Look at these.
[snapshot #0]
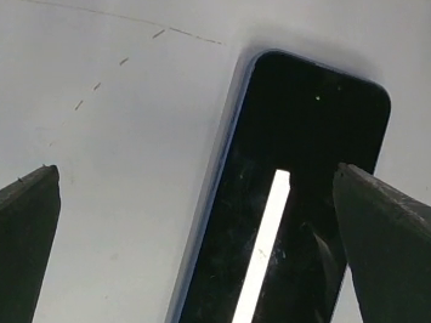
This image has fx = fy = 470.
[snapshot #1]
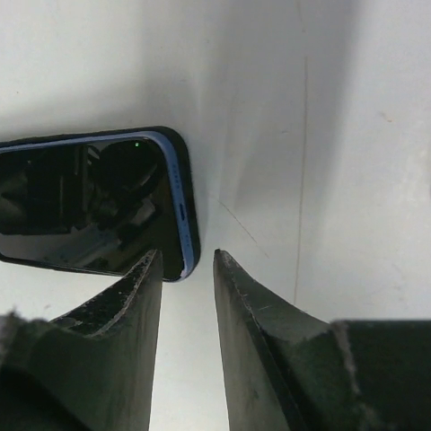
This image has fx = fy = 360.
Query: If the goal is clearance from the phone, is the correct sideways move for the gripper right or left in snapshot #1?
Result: right
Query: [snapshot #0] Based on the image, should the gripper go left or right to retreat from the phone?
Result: left
